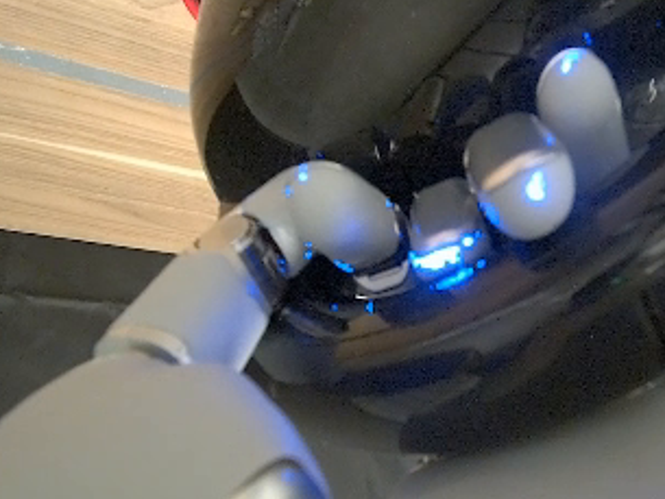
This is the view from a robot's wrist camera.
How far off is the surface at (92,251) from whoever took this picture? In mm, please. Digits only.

646

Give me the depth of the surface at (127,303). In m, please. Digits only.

0.629

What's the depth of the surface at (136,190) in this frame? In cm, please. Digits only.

60.5

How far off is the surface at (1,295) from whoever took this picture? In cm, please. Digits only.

61.2

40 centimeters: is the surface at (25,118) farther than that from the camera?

Yes.

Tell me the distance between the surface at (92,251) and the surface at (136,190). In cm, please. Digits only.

9.5

